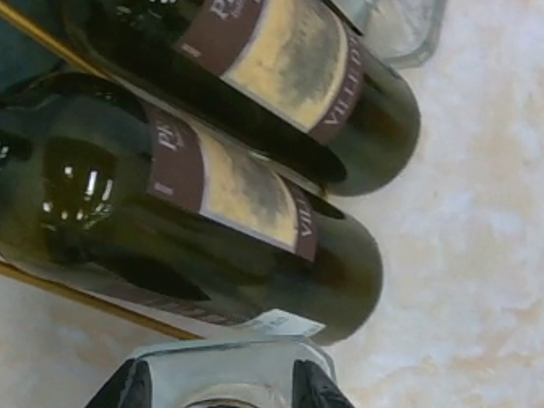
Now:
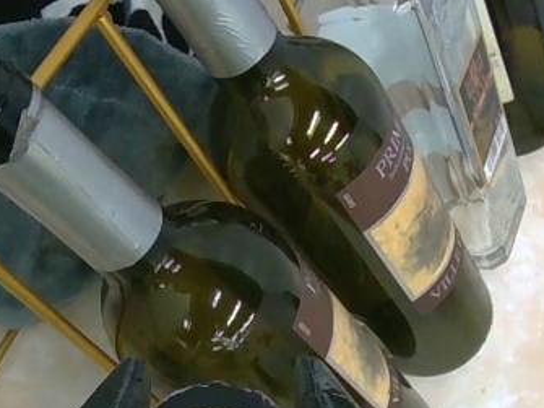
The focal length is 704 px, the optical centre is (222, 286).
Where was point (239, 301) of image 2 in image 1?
[93, 173]
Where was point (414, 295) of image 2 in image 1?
[306, 127]
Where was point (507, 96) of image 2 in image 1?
out of view
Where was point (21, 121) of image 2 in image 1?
out of view
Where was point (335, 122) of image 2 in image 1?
out of view
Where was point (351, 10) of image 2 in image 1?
out of view
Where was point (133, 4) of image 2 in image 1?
out of view
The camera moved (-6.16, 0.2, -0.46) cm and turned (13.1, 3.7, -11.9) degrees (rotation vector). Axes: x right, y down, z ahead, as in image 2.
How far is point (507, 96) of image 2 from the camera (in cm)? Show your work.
Match in image 1: out of view, so can't triangulate
Estimated depth ≈ 40.8 cm
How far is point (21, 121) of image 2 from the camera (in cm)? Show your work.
Match in image 1: out of view, so can't triangulate
Estimated depth ≈ 17.6 cm
